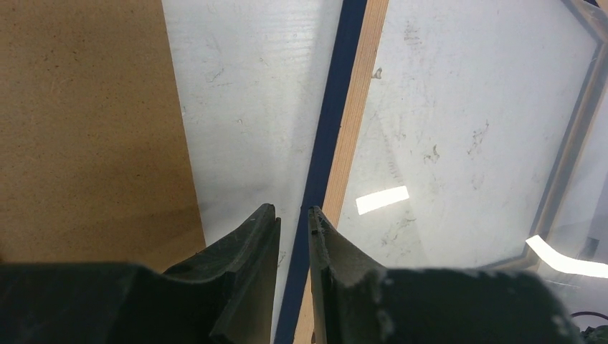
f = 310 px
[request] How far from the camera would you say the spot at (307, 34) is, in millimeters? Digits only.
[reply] 159
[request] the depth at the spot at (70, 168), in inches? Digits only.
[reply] 4.5
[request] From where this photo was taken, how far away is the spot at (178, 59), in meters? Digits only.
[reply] 0.129
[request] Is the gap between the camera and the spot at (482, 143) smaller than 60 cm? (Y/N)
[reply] Y
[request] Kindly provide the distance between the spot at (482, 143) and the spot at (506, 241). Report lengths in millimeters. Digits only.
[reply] 184
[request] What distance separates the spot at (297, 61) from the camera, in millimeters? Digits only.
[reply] 160
